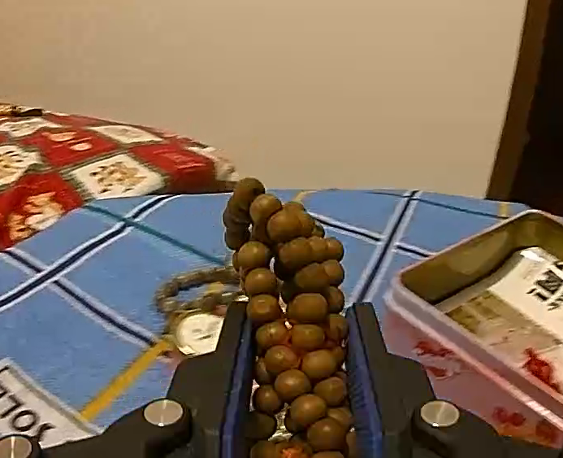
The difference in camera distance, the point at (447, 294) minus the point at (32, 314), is two inches.
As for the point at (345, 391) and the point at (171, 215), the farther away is the point at (171, 215).
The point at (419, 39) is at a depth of forty-seven inches.
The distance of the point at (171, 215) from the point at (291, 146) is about forty-four inches.
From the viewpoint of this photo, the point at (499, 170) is fifty inches away.
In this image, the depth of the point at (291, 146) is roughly fifty-six inches.
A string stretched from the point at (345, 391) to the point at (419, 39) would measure forty-nine inches.
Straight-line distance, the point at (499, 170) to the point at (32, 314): fifty-one inches.
